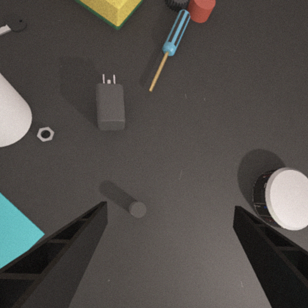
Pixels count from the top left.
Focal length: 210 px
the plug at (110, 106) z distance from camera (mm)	245
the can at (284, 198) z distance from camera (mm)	271
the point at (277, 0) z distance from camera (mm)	391
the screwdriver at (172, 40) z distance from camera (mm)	301
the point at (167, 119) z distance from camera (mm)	297
